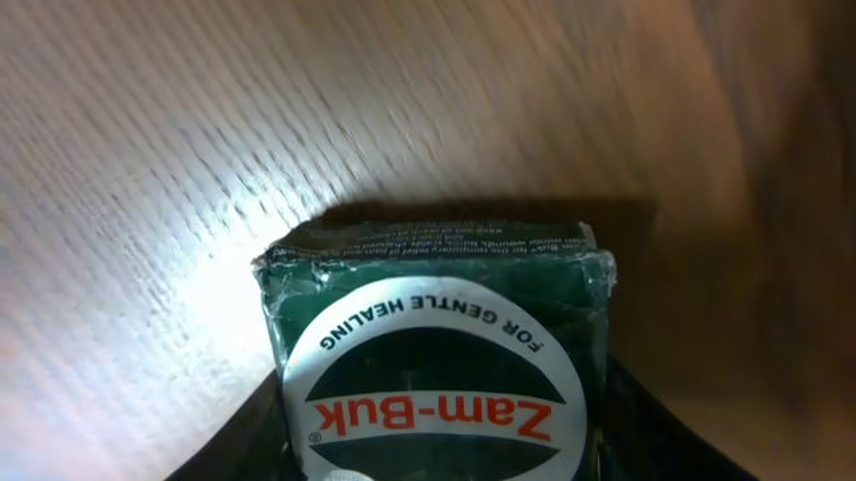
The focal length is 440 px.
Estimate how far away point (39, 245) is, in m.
0.117
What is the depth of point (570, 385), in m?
0.067
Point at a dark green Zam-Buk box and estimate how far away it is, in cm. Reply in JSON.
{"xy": [438, 315], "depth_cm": 6.7}
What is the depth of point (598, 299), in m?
0.065
